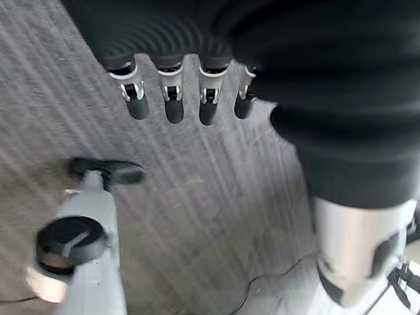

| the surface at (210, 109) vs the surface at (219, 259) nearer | the surface at (210, 109) |
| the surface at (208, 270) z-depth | 112.8 centimetres |
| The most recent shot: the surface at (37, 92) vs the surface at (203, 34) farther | the surface at (37, 92) |
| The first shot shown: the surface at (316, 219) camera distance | 8.7 centimetres |
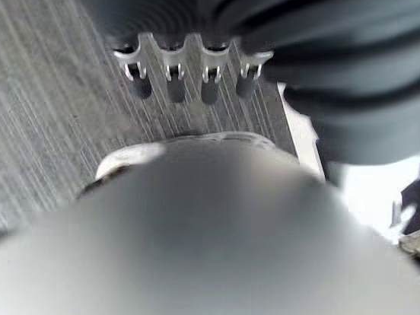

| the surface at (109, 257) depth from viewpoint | 7.9 centimetres |
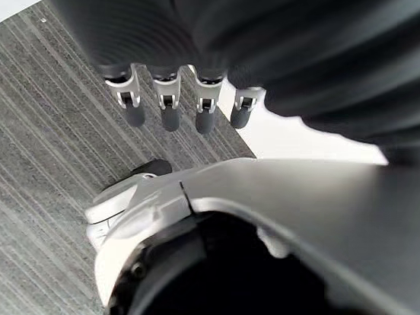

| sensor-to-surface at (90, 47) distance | 8.3 centimetres |
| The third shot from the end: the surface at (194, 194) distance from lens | 89.7 centimetres |
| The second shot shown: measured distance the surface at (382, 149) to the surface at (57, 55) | 70.1 centimetres |
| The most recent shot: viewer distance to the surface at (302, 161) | 10.8 centimetres |
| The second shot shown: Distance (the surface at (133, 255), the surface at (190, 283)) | 2.2 centimetres |
